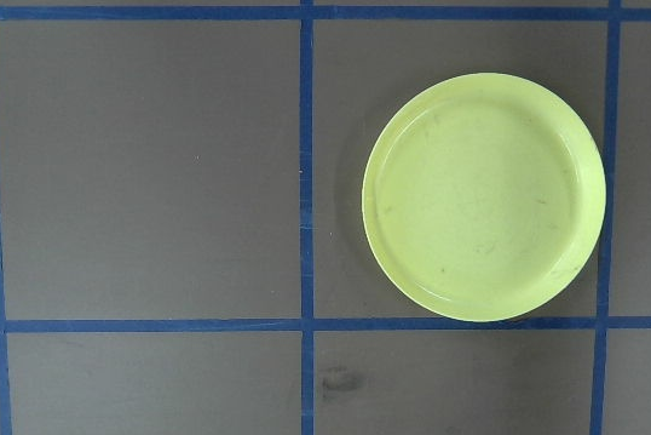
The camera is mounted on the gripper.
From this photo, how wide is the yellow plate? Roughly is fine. 19cm.
